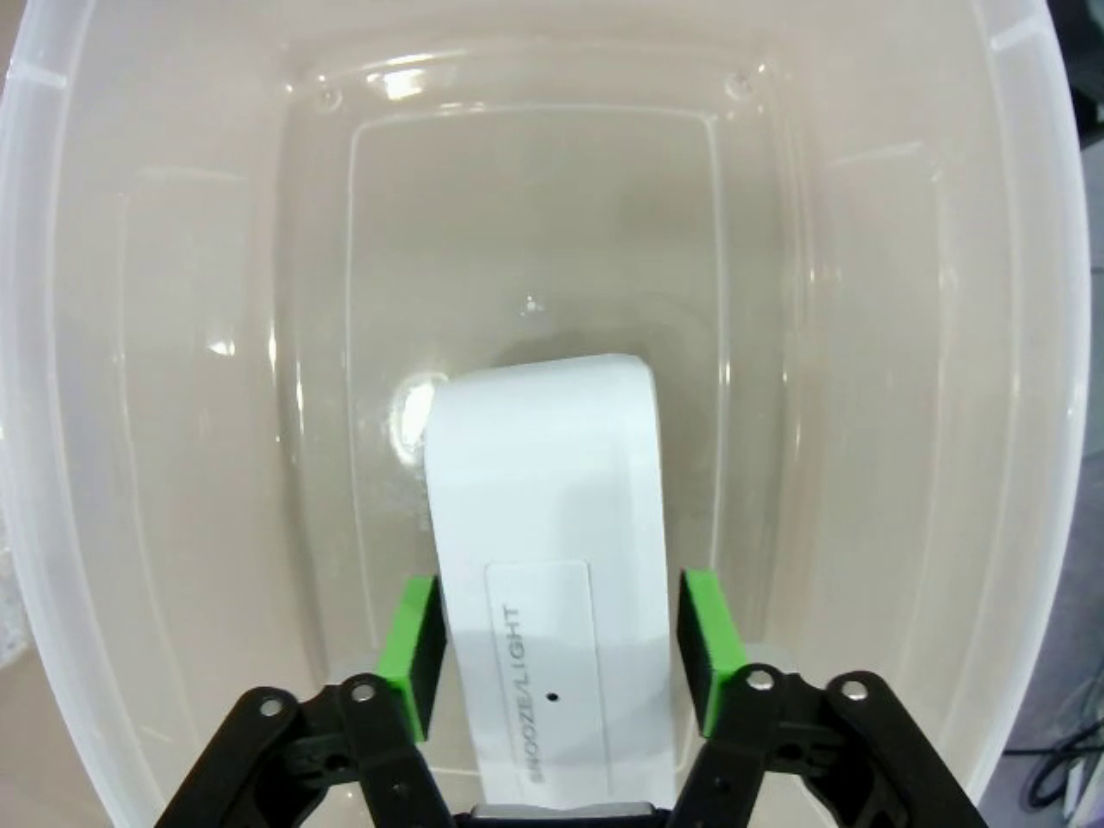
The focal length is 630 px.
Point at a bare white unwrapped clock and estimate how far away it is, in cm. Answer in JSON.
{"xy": [544, 520], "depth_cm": 12.0}
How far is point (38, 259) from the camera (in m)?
0.09
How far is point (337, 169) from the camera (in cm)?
18.2
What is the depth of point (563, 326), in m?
0.19
